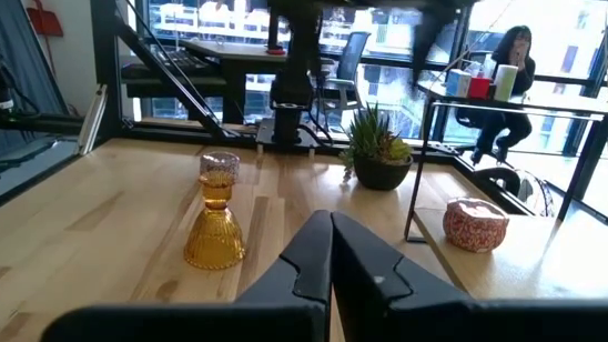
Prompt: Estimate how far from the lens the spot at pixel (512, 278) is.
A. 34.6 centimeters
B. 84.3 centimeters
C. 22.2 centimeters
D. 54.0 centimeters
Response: A

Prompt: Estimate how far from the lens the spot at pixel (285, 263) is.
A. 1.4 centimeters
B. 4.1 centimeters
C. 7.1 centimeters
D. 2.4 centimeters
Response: C

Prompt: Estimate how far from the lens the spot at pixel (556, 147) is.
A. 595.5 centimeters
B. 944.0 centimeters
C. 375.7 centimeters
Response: C

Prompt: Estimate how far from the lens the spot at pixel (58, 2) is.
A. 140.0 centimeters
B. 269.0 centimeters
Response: B

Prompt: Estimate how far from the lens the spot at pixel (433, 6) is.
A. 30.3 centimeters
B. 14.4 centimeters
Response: A

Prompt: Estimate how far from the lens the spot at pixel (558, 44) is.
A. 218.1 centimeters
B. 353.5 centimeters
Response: B

